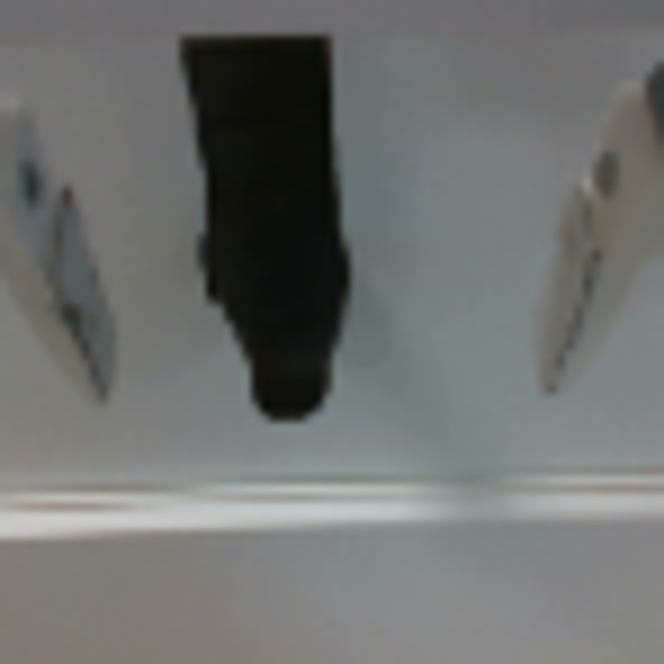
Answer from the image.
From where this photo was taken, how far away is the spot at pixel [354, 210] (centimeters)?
28.6 cm
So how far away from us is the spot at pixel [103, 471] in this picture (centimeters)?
35.7 cm
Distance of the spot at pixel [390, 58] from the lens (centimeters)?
25.5 cm
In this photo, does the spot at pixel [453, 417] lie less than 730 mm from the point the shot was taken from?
yes
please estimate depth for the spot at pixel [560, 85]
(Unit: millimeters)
259 mm
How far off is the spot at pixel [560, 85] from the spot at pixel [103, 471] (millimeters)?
215 mm
